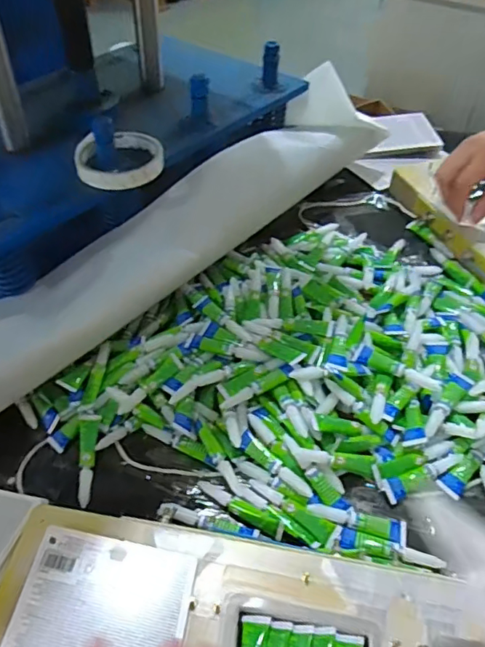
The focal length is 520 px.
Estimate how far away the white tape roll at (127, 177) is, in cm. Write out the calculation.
Edge pixels: (74, 161), (164, 159)
Actual size ≈ 9.4 cm
Apparent size = √((164 - 74)² + (161 - 159)²) = 90 px
Depth = focal length × actual size / apparent size = 520 × 9.4 / 90 = 54.3 cm
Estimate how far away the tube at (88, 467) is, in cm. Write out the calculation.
Edge pixels: (91, 415), (80, 507)
Actual size ≈ 8.4 cm
Apparent size = √((91 - 80)² + (507 - 415)²) = 93 px
Depth = focal length × actual size / apparent size = 520 × 8.4 / 93 = 47.0 cm
